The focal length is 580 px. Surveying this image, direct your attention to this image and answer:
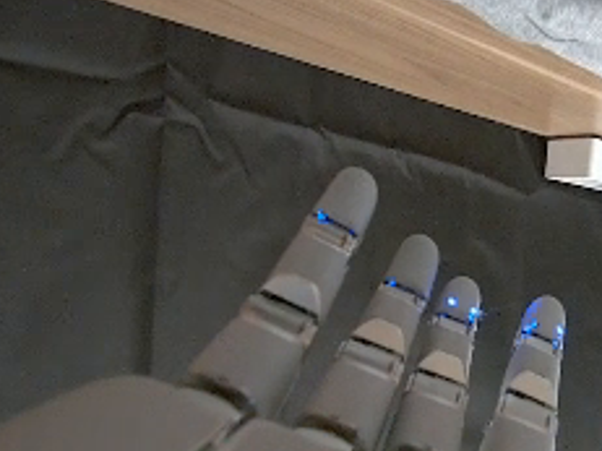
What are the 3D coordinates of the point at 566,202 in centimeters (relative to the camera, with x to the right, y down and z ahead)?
(33.3, -3.2, 68.1)

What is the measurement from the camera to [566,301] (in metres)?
0.680

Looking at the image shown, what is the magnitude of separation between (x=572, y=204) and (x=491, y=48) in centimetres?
36.2

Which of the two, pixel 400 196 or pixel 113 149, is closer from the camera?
pixel 113 149

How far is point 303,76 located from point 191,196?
0.134 metres

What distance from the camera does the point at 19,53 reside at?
43.9 cm

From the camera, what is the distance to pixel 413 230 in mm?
572

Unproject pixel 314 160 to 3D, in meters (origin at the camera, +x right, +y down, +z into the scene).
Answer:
(0.017, -0.050, 0.524)

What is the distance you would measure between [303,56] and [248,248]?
0.149 m

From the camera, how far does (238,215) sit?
1.616 ft

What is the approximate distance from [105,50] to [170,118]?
0.052 metres

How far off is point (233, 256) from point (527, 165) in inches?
14.27

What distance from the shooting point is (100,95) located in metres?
0.457

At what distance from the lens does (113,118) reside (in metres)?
0.460

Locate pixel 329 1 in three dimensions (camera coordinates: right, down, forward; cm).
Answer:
(2.3, -12.4, 38.3)

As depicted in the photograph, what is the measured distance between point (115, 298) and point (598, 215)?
58.1 cm

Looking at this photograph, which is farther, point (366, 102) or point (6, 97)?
point (366, 102)

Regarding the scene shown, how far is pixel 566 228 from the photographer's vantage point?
2.235ft

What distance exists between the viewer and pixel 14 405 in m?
0.423

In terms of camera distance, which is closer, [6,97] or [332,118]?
[6,97]

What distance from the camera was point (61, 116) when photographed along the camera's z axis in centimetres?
44.6
